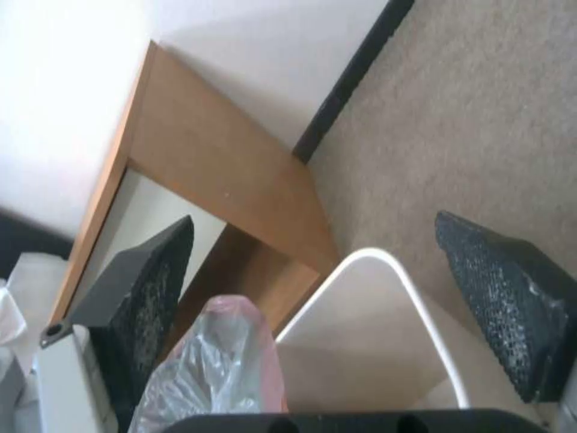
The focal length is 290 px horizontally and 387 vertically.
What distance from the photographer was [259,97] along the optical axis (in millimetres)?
722

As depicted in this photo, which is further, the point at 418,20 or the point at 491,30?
the point at 418,20

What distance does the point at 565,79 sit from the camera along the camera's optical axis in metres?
0.412

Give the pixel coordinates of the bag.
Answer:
[222, 361]

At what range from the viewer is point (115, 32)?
579 millimetres

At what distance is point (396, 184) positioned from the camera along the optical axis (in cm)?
58.4

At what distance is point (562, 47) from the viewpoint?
42.3cm

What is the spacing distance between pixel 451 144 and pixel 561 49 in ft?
0.556

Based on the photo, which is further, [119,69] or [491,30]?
[119,69]

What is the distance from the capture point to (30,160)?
66.0cm

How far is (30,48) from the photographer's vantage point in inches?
21.98

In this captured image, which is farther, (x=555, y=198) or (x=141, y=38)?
(x=141, y=38)

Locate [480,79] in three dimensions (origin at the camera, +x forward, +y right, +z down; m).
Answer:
(0.505, 0.338, -0.182)

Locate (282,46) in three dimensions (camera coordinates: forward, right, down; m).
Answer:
(0.669, -0.014, -0.298)

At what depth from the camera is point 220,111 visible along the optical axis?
0.629 m

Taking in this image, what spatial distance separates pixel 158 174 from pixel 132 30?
0.340m

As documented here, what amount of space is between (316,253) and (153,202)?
0.308 meters

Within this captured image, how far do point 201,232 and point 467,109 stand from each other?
0.483m
